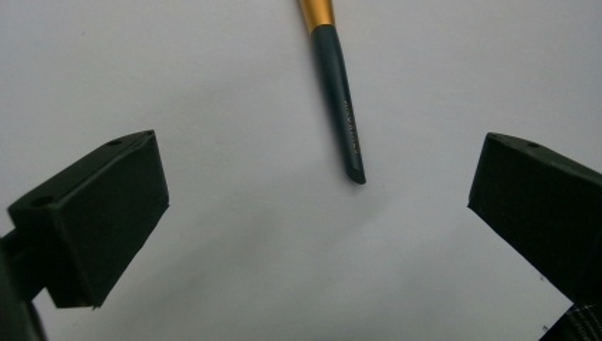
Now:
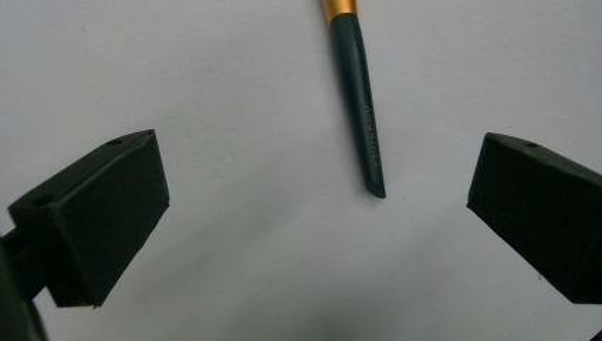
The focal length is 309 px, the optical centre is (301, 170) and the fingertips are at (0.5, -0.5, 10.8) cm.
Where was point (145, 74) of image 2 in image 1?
[141, 74]
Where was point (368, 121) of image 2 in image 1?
[347, 114]
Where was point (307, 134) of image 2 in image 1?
[292, 127]
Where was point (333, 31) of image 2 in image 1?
[314, 41]
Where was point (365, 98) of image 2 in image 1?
[345, 96]
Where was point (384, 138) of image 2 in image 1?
[362, 131]
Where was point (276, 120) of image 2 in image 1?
[263, 115]
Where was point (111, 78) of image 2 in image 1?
[108, 77]
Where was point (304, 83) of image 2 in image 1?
[289, 84]
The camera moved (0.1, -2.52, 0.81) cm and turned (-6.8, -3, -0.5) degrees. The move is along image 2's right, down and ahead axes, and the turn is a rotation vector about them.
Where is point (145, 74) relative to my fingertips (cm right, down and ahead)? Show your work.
In image 1: (141, 74)
Lens distortion: small
Corrected for the turn = (141, 74) rotated by (6.8, 3, 0.5) degrees = (155, 34)
Parallax in y = 34 − 74 = -40 px
Pixels from centre = 34 − 170 = -136 px
Depth = (focal length × move down − pixels from centre × move ahead) / parallax = (309 × (-2.52) − (-136) × 0.81) / (-40) = (-778.68 − (-110.16)) / (-40) = -668.52 / (-40) = 16.7 cm
Right of the camera = (x − centre x) × depth / focal length = (145 − 301) × 16.7 / 309 = -8.4 cm
Down from the camera = (y − centre y) × depth / focal length = (74 − 170) × 16.7 / 309 = -5.2 cm
Offset = (right, down, depth) − fingertips = (-8.4, -5.2, 16.7) − (0.5, -0.5, 10.8) = (-8.9, -4.7, 5.9) cm
Between the fingers? no
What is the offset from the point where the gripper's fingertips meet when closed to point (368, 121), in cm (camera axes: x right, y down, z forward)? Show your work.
In image 1: (347, 114)
Lens distortion: small
Corrected for the turn = (347, 114) rotated by (6.8, 3, 0.5) degrees = (366, 75)
Parallax in y = 75 − 121 = -46 px
Pixels from centre = 75 − 170 = -95 px
Depth = (focal length × move down − pixels from centre × move ahead) / parallax = (309 × (-2.52) − (-95) × 0.81) / (-46) = (-778.68 − (-76.95)) / (-46) = -701.73 / (-46) = 15.3 cm
Right of the camera = (x − centre x) × depth / focal length = (368 − 301) × 15.3 / 309 = 3.3 cm
Down from the camera = (y − centre y) × depth / focal length = (121 − 170) × 15.3 / 309 = -2.4 cm
Offset = (right, down, depth) − fingertips = (3.3, -2.4, 15.3) − (0.5, -0.5, 10.8) = (2.8, -1.9, 4.5) cm
Between the fingers? no
